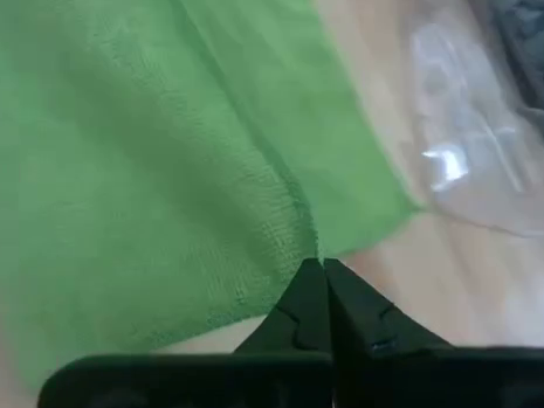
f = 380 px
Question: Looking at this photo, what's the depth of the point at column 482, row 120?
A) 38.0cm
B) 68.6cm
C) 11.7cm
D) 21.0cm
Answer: A

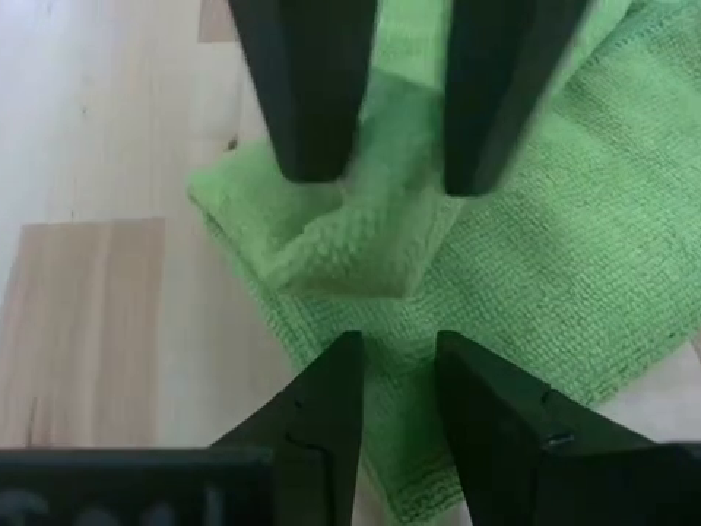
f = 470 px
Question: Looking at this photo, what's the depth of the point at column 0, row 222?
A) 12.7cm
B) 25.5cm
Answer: A

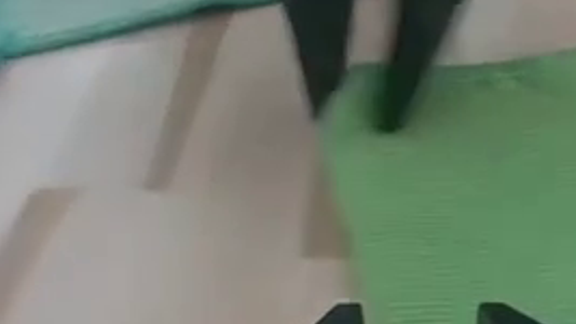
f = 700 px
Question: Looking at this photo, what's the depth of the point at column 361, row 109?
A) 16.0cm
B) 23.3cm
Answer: B

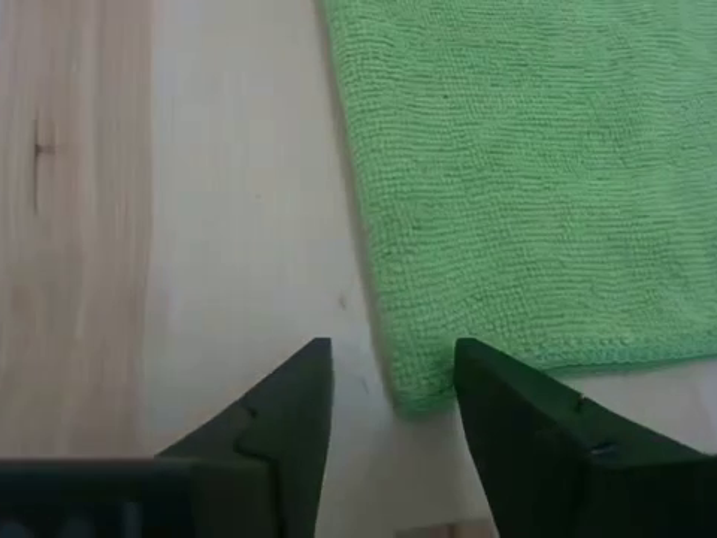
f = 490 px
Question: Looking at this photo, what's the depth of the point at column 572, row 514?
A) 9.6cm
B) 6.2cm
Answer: B

